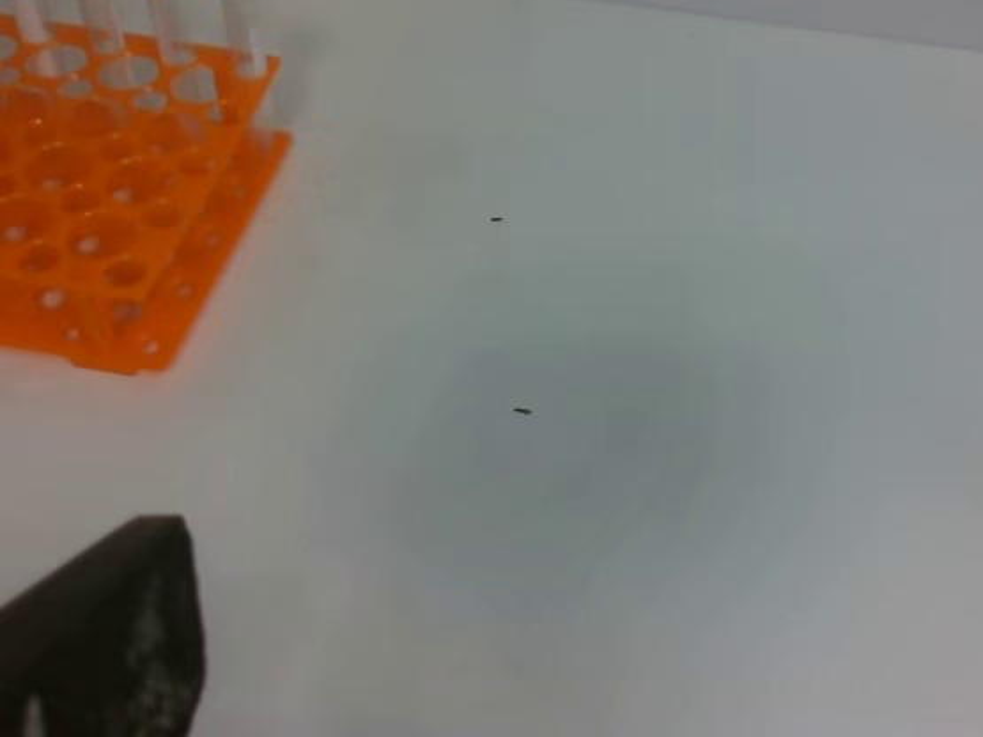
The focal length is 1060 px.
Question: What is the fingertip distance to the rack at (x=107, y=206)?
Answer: The gap is 16.4 in.

